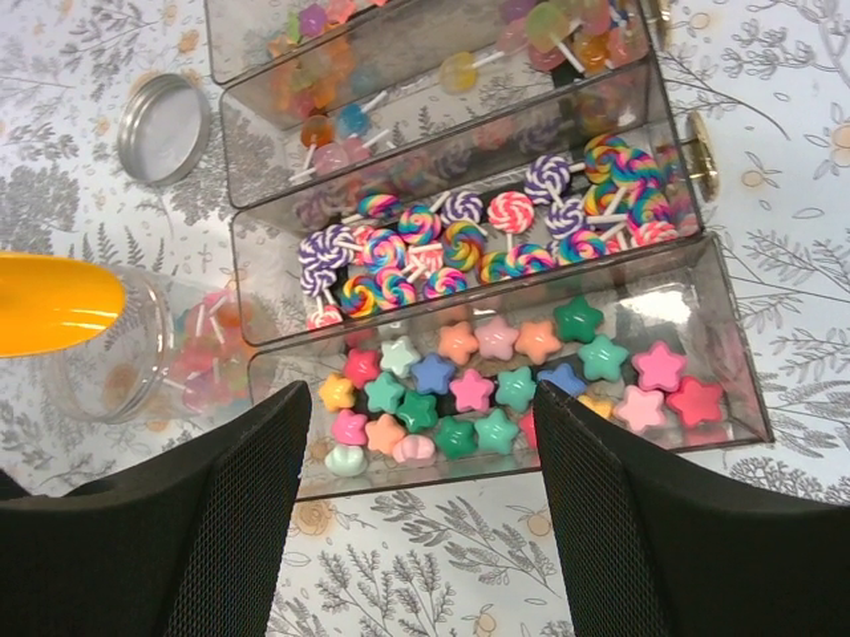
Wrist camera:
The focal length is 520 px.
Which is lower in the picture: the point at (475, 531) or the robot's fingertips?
the point at (475, 531)
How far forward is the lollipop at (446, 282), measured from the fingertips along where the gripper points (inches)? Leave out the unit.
4.9
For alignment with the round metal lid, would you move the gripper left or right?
left
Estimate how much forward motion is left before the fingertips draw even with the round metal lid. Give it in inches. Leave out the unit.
11.6
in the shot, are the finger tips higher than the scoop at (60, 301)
no
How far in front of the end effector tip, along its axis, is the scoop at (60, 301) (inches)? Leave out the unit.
4.0
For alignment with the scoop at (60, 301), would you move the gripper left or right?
left
